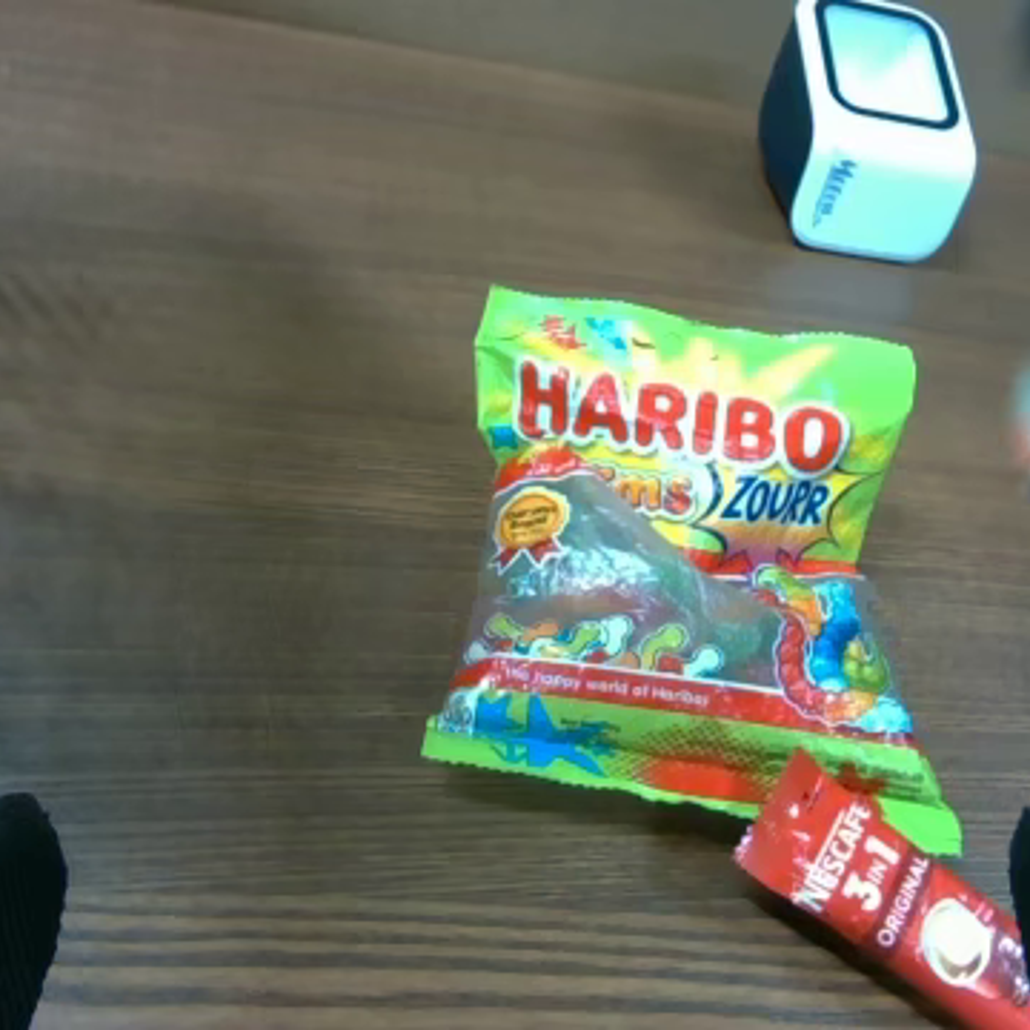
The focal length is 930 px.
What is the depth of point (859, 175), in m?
0.448
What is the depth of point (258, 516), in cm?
28.7
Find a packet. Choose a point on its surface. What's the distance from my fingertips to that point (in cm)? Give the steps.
Where the fingertips would meet: pixel (535, 846), depth ≈ 9.5 cm
Packet: pixel (822, 854), depth ≈ 22.3 cm
Ahead = object depth - fingertip depth = 22.3 - 9.5 = 12.8 cm
Right of the fingertips ≈ 6.8 cm
Down from the fingertips ≈ 4.7 cm
Straight-line distance = √(ahead² + right² + down²) = √(12.8² + 6.8² + 4.7²) = 15.2 cm
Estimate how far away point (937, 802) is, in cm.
24.6
